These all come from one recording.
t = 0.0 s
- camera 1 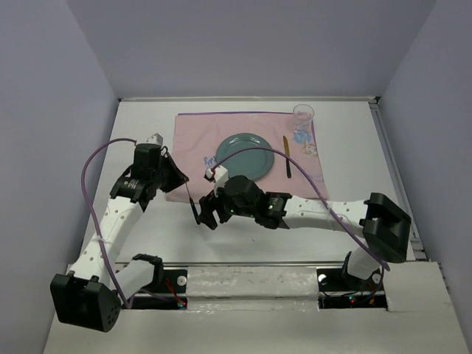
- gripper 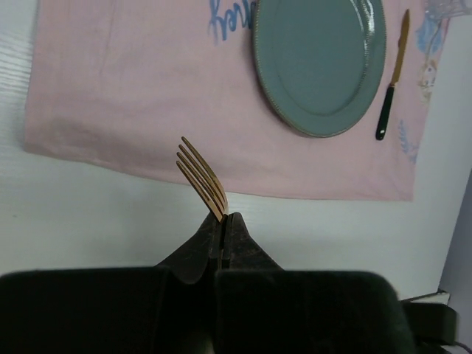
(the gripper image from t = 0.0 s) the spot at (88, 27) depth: 22.9 cm.
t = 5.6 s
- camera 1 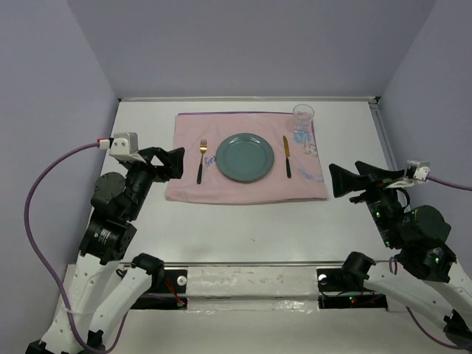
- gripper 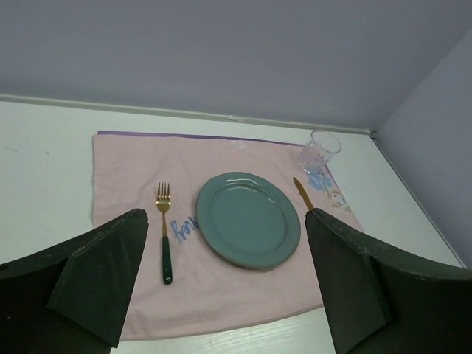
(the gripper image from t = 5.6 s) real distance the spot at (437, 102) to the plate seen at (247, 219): 68.4 cm.
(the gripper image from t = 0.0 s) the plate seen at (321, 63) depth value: 35.4 cm.
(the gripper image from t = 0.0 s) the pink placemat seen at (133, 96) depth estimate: 25.5 cm.
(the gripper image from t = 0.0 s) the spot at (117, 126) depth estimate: 25.2 cm.
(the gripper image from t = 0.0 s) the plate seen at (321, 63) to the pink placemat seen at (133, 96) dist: 23.0 cm.
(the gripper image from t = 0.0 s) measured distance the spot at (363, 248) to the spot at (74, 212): 44.5 cm.
